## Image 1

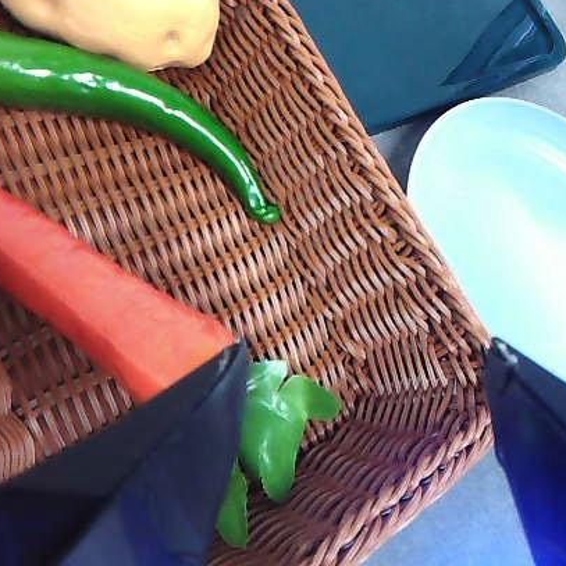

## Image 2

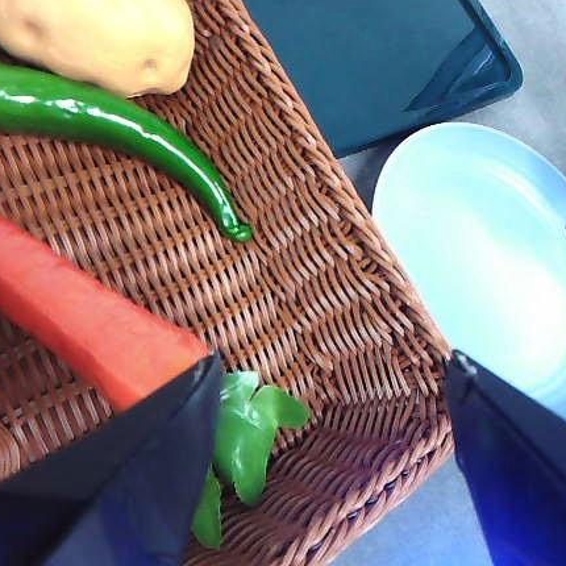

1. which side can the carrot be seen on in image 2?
left
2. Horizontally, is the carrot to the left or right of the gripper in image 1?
left
